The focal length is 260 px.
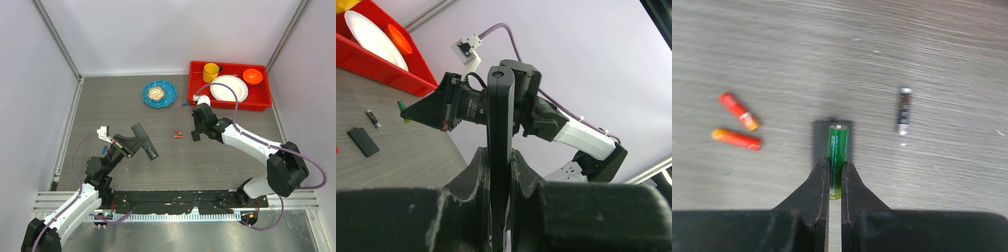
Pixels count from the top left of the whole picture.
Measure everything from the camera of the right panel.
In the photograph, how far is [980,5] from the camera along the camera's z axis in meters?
0.24

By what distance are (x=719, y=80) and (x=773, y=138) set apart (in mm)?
74

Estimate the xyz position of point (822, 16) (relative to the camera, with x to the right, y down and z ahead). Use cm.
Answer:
(-1.6, -10.0, 24.0)

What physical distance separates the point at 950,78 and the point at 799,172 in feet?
0.55

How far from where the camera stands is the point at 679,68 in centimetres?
23.9

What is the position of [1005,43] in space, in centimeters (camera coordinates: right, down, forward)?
(15.6, -7.7, 24.3)

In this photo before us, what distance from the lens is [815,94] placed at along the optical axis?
0.24m

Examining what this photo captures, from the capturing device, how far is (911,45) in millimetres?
242

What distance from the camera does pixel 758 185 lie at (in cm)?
24.4

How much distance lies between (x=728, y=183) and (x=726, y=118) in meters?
0.06

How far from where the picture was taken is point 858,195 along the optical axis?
0.301 feet

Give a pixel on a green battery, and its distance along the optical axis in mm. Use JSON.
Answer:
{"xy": [837, 143], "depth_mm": 138}

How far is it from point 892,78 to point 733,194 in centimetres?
18.7

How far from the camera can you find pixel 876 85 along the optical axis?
24.3 cm

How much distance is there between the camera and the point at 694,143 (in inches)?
9.52
